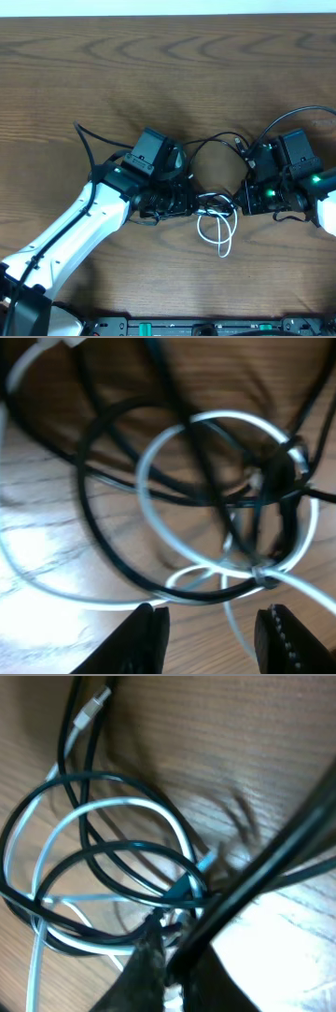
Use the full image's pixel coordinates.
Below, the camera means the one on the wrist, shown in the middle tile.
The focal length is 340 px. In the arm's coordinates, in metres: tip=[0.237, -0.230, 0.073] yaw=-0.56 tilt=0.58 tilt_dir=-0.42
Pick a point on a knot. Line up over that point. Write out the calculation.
Knot: pixel (267, 571)
Going straight down, the gripper lands at: (115, 520)
Gap right in the picture ~ 0.080 m
Gap up in the picture ~ -0.045 m
Picture right, in the arm's axes = (cos(yaw), sin(yaw)) = (cos(-0.56), sin(-0.56)) = (0.847, -0.531)
Picture up, in the arm's axes = (-sin(yaw), cos(yaw)) = (0.531, 0.847)
Move = gap right * picture right + gap up * picture up = 0.080 * (0.847, -0.531) + (-0.045) * (0.531, 0.847) = (0.044, -0.081) m
Goal = tip + move = (0.237, -0.230) + (0.044, -0.081) = (0.281, -0.311) m
Length of the move = sqrt(0.044**2 + (-0.081)**2) = 0.092 m
Already lined up (within 0.02 m)? 0.092 >= 0.02, so no
